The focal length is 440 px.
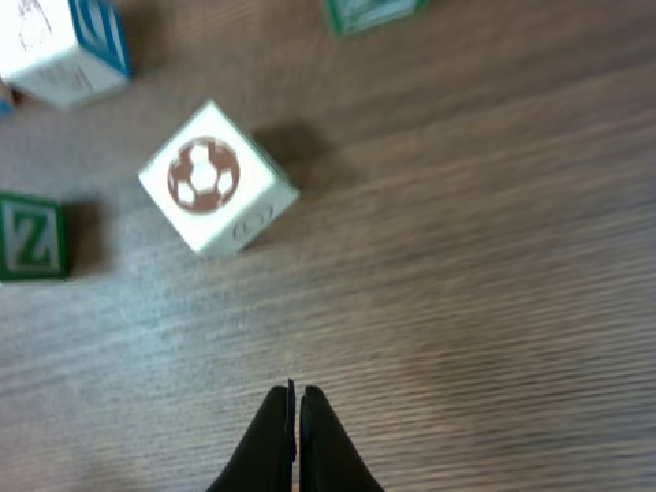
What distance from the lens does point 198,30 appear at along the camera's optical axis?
0.506 ft

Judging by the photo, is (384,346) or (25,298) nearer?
(384,346)

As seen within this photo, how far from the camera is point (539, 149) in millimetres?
134

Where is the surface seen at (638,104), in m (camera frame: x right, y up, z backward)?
(0.087, 0.040, -0.130)

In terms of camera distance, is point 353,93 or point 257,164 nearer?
point 257,164

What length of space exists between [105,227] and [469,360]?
13.2 centimetres

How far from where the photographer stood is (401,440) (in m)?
0.137

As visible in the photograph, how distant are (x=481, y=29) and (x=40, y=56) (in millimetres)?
137

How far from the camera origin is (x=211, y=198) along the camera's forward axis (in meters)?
0.119

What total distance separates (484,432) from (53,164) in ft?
0.579

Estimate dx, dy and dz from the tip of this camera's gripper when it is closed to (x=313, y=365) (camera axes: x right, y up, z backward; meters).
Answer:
(0.002, -0.004, -0.048)

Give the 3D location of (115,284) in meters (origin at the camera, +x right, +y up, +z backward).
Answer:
(-0.077, -0.014, -0.156)

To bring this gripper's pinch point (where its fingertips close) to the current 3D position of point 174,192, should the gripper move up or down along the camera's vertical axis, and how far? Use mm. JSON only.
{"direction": "up", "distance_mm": 50}

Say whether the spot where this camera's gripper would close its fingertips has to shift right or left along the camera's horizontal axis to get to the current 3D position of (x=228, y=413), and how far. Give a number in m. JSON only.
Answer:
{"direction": "left", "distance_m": 0.026}

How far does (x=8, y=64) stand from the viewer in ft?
0.435

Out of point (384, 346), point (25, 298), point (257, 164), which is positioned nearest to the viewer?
point (257, 164)

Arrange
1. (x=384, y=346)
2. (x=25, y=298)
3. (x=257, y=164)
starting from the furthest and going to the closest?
(x=25, y=298) > (x=384, y=346) > (x=257, y=164)

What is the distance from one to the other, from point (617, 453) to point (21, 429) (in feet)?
0.658

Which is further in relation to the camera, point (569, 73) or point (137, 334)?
point (137, 334)

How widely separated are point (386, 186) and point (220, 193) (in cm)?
5.2

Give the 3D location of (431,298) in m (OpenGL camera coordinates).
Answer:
(0.031, -0.016, -0.138)

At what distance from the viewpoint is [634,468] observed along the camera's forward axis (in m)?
0.127

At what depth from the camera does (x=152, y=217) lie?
15.4cm

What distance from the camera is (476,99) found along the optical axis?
0.138 metres

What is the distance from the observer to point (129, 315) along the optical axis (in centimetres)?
15.5

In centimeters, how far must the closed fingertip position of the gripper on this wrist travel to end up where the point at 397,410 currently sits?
5.4

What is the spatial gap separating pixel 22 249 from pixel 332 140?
0.109 m
